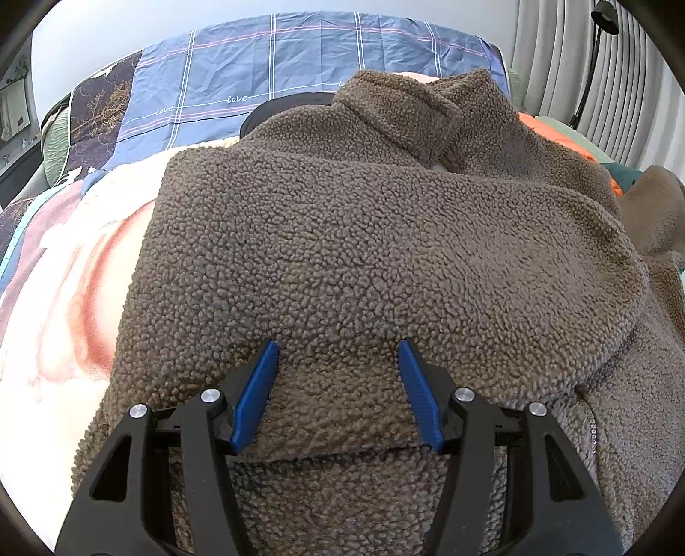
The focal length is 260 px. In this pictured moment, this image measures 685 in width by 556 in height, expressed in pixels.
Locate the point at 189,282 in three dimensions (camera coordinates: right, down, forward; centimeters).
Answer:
(-6.8, 0.1, 10.7)

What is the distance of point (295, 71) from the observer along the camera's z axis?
0.662 metres

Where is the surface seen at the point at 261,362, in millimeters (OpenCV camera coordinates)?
(-29, 30, 92)

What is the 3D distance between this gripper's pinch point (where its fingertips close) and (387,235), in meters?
0.064

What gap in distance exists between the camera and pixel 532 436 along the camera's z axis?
0.048 m

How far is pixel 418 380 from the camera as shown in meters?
0.085

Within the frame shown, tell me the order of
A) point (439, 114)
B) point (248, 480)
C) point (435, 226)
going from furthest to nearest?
point (439, 114)
point (435, 226)
point (248, 480)

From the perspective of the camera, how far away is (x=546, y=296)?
11.8cm

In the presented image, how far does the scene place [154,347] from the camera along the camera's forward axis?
0.292ft

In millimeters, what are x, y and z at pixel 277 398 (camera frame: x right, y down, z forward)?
(-24, 47, 96)

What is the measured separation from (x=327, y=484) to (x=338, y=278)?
8.9 cm

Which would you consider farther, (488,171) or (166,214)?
(488,171)

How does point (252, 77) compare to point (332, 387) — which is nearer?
point (332, 387)

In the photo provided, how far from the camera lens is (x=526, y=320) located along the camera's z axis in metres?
0.112

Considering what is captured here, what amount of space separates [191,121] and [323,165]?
750mm

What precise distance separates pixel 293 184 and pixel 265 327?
0.293ft

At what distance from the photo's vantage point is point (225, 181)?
14.3 centimetres

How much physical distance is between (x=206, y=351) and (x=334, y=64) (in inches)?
37.25

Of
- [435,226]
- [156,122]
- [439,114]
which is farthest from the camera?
[156,122]

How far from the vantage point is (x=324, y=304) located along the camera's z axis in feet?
0.383

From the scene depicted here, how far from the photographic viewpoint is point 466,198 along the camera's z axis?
0.526 ft

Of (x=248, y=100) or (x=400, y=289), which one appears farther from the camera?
(x=248, y=100)

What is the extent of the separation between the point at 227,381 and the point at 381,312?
0.233 ft

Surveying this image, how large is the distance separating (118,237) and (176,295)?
0.181m

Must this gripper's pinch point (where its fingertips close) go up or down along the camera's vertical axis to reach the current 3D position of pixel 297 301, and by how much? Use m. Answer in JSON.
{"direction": "up", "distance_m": 0.025}

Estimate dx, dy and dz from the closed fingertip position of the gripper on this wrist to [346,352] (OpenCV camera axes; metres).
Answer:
(0.003, -0.004, -0.019)

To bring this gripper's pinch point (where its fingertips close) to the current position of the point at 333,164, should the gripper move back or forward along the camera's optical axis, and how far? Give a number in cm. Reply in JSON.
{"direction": "forward", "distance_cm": 3.5}
